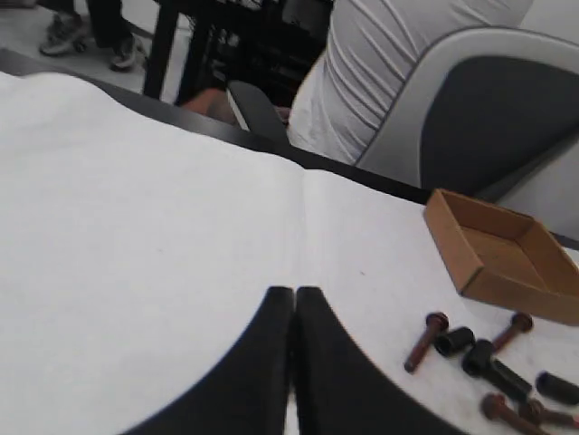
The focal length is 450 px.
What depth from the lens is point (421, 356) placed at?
1.152 feet

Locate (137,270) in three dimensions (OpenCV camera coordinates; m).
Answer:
(-0.115, 0.054, 0.336)

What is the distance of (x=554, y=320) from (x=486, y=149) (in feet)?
1.132

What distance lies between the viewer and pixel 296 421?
276 millimetres

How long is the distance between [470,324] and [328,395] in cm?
40.0

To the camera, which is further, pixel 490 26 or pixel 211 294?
pixel 490 26

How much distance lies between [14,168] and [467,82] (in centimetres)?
59.1

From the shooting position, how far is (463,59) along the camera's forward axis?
0.655m

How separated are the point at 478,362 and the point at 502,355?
0.058 m

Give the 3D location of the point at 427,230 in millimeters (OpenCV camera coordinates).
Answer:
(170, 40, 556)

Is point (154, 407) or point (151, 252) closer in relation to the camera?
point (154, 407)

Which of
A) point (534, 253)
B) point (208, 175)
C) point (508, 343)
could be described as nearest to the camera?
point (508, 343)

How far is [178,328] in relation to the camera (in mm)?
305

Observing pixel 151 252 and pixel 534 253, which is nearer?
pixel 151 252

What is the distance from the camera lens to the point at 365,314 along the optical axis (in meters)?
0.384

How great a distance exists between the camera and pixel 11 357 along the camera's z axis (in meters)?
0.249

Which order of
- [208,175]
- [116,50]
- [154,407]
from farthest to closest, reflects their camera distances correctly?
[116,50] → [208,175] → [154,407]

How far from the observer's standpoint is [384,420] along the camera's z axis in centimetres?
6.2

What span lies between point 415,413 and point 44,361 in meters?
0.253

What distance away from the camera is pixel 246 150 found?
571 mm

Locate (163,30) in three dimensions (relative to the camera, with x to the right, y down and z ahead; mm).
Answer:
(-380, -502, 1346)

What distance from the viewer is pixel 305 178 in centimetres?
56.0

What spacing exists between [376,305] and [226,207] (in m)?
0.173
